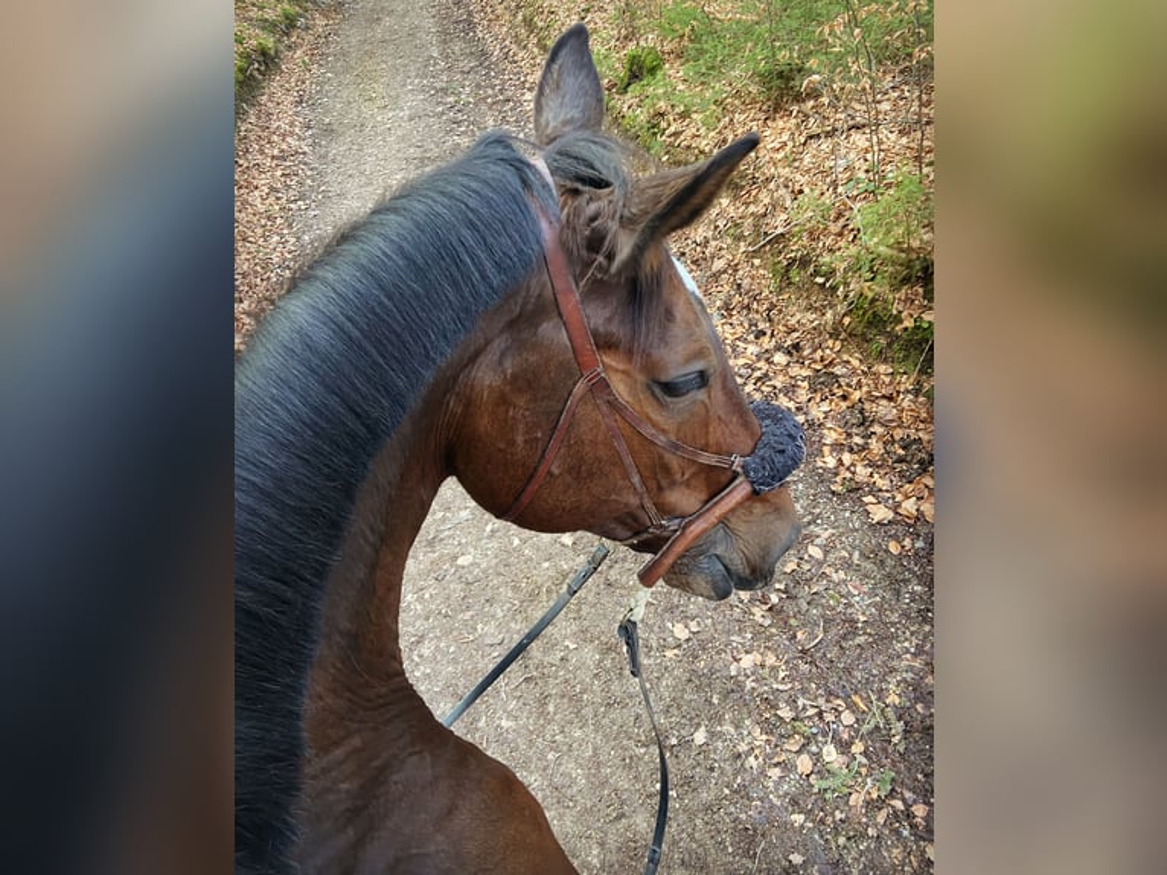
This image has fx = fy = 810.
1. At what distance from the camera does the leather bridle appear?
36.5 inches
